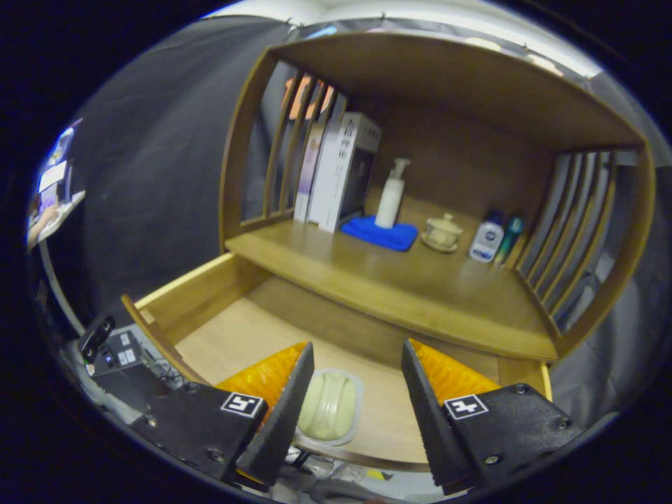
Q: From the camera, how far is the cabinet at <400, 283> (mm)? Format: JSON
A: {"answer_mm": 290}
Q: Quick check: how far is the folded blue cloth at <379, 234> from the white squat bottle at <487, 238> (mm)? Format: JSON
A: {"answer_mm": 251}
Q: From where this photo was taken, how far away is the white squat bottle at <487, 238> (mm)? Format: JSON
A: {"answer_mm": 417}
